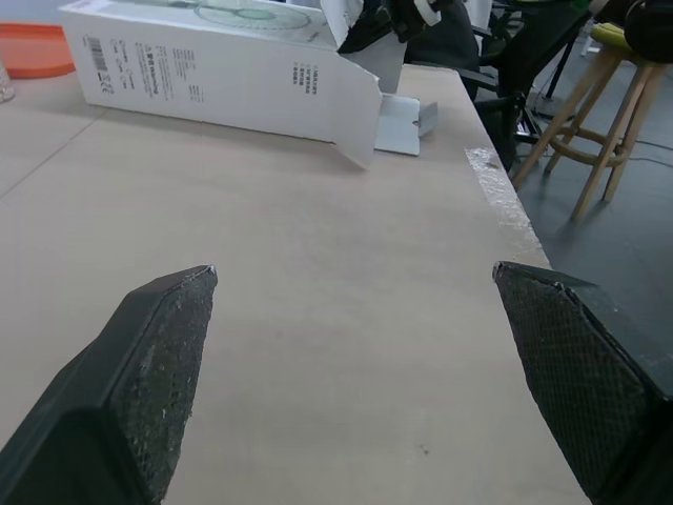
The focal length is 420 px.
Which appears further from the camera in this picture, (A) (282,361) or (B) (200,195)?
(B) (200,195)

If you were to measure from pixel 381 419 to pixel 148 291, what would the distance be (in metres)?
0.143

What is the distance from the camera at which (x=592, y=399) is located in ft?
0.218

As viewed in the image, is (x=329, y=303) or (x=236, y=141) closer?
(x=329, y=303)

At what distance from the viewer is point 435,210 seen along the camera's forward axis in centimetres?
32.6

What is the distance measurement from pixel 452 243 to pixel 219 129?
9.60 inches

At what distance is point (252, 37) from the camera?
1.126ft

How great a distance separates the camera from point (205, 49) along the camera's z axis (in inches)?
13.72

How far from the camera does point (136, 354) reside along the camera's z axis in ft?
0.199

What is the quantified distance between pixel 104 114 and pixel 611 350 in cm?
44.5

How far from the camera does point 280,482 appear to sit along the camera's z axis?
0.159m

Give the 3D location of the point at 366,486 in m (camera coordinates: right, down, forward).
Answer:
(0.011, 0.095, 0.165)

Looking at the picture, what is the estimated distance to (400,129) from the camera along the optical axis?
1.418 ft

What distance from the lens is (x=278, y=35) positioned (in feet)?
1.149

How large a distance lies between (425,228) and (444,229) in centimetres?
1.5

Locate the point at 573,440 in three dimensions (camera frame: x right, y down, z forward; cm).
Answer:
(4.2, 3.3, 7.2)

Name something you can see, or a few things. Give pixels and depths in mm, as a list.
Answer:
- box (211, 75): 359 mm

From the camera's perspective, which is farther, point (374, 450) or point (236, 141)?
point (236, 141)
